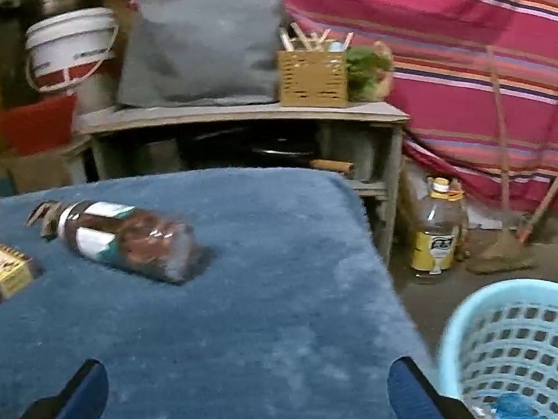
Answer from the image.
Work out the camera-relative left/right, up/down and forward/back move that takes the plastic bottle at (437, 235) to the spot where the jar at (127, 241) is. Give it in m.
0.684 meters left / 0.051 meters down / 0.703 meters back
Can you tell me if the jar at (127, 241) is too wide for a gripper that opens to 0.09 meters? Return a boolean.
false
